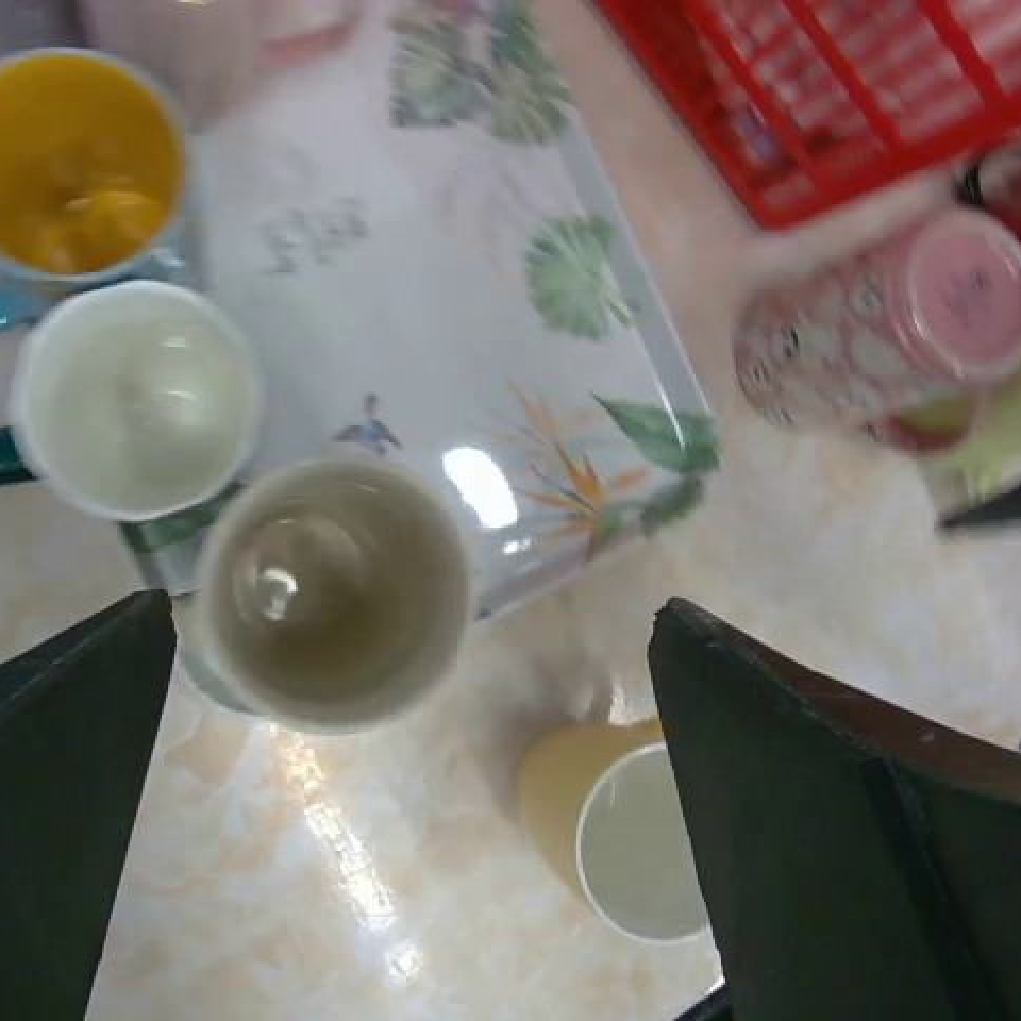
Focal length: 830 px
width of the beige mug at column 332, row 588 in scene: 9.0 cm
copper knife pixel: Copper knife not found
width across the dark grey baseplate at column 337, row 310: Not in the image
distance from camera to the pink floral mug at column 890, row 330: 37.2 cm
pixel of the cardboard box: Cardboard box not visible
